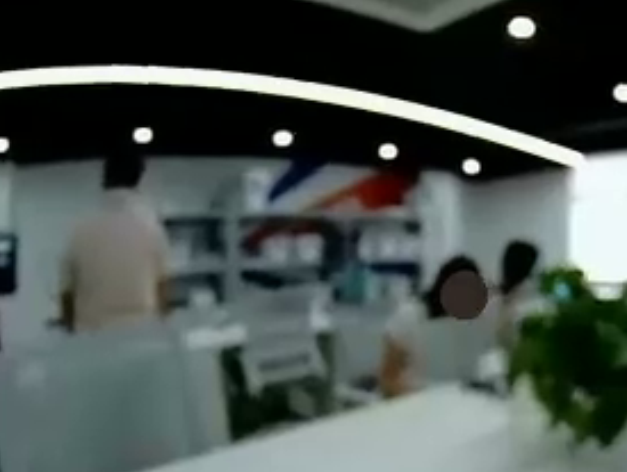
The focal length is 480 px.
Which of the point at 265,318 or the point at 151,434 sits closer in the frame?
the point at 151,434

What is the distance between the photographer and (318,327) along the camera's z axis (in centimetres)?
294.1

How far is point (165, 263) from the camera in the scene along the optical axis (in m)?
2.22

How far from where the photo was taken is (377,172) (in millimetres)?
6415

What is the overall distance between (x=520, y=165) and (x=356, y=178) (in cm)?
218.0

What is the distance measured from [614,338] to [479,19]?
3377 millimetres

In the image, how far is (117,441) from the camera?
32.28 inches

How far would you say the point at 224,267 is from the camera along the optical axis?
5.18 meters

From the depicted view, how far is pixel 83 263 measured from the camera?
2.02 m

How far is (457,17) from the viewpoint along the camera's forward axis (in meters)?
2.46

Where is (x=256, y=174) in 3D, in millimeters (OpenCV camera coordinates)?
(-686, -723, 5624)

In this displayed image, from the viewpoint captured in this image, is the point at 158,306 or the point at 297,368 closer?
the point at 158,306

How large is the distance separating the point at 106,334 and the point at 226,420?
195.1 cm

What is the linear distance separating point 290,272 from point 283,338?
2.65 m

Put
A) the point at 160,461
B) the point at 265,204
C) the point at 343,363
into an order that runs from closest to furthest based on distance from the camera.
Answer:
the point at 160,461, the point at 343,363, the point at 265,204

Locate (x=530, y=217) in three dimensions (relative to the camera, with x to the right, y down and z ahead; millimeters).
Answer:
(2765, -307, 5885)

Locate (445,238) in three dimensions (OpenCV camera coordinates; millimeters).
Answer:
(1773, 20, 6402)

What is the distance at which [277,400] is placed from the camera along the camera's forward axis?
2.83 metres

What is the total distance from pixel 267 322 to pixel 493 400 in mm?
1965

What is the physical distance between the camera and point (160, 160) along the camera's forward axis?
5.17 meters

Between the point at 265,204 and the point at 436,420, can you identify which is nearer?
the point at 436,420

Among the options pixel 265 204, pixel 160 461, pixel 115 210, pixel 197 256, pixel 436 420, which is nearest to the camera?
pixel 160 461

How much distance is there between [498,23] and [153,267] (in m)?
2.89
